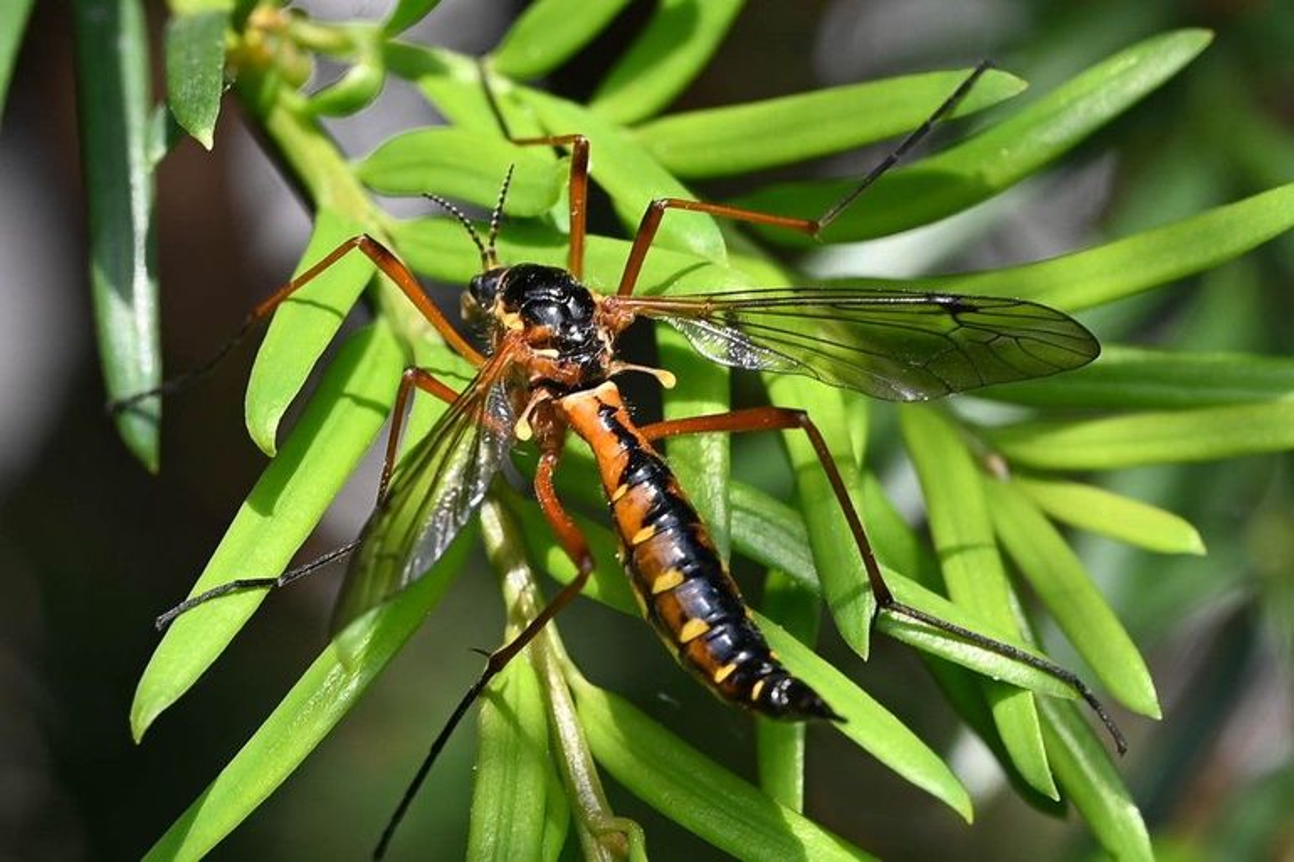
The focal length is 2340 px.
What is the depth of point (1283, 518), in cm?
12.6
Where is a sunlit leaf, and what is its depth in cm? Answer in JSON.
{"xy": [276, 515], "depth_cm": 8.9}
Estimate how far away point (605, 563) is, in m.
0.10
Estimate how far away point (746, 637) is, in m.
0.09
